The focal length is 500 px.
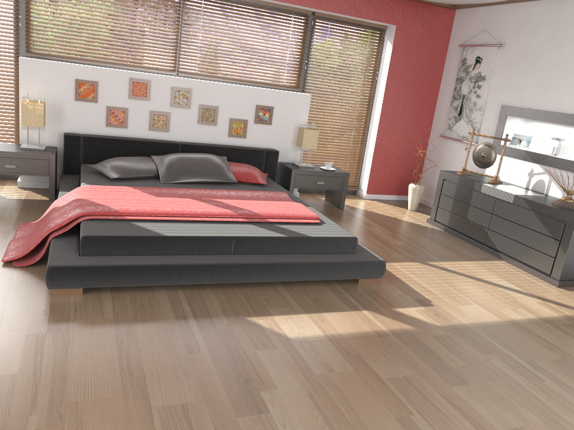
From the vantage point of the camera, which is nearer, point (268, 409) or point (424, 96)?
point (268, 409)

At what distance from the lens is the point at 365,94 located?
6.19 metres

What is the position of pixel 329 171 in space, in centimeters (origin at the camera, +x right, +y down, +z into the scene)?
(47, -48, 545)

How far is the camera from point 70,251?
2.93m

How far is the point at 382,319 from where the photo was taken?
9.95ft

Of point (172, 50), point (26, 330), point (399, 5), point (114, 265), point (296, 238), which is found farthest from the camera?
point (399, 5)

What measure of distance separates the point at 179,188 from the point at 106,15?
6.81ft

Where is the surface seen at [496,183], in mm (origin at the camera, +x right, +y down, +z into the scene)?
(2100, -311, 4972)

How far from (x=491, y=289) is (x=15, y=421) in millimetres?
3242

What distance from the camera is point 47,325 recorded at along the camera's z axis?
97.2 inches

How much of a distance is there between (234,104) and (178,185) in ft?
4.39

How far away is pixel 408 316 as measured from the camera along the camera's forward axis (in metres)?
3.13

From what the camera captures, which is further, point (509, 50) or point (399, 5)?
point (399, 5)

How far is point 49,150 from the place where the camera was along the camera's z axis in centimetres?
450

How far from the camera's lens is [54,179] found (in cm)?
444

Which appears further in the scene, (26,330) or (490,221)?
(490,221)

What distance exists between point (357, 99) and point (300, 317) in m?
3.87

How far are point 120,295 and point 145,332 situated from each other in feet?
1.47

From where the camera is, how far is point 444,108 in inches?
244

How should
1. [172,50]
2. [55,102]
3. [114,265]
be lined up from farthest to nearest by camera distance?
[172,50], [55,102], [114,265]

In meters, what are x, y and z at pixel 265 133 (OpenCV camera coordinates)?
(-0.24, -0.90, 5.51)

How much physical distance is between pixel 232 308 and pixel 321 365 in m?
0.70

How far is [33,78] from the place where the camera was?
4.54m
